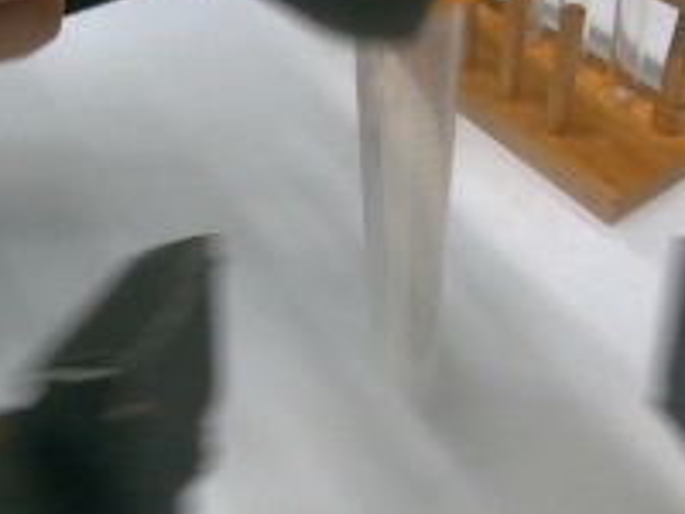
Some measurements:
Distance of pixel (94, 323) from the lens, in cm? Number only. 8.0
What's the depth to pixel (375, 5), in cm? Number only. 9.1
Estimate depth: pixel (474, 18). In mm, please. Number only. 327
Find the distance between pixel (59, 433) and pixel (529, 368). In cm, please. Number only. 20.6
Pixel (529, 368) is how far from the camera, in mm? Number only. 253
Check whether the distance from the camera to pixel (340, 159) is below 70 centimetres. Yes.
